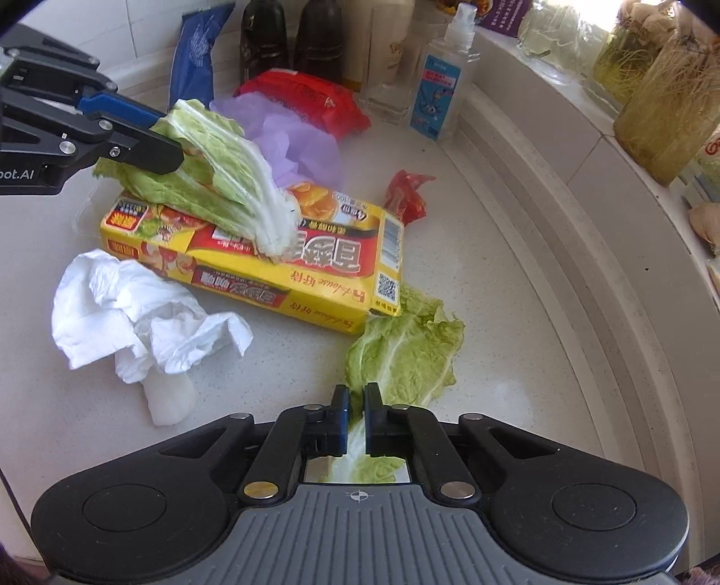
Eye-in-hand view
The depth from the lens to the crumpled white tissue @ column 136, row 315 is 13.2 cm.
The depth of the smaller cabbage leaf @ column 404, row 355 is 19.1 cm.
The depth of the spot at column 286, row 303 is 17.5 cm.
